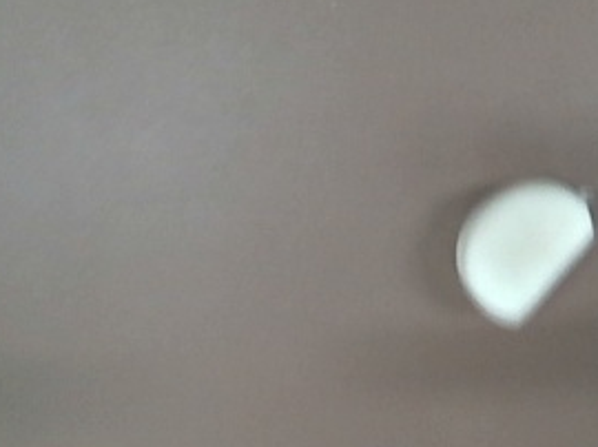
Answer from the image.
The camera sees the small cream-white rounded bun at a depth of 37 centimeters.
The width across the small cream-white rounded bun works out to 6 centimeters.
